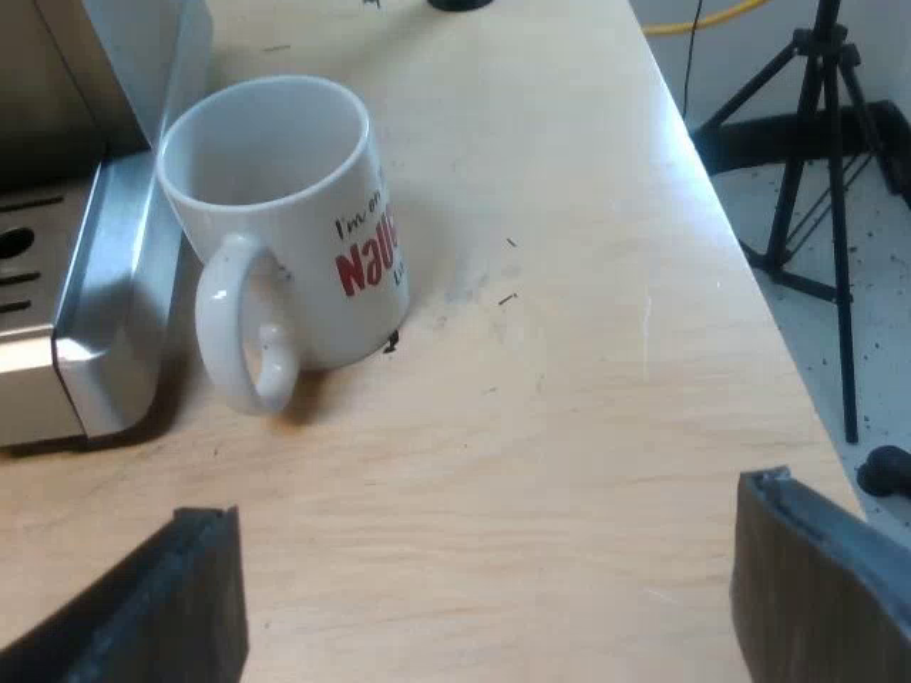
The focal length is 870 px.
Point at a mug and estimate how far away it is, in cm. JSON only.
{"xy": [271, 171], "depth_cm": 38.0}
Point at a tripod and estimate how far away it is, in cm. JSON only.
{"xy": [820, 43], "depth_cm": 108.5}
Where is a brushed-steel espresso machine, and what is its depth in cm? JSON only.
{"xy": [100, 74], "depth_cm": 38.5}
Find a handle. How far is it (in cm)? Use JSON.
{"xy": [242, 255], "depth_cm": 30.9}
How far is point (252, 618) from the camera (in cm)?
30.8
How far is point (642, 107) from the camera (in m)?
0.474
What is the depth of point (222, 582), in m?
0.105
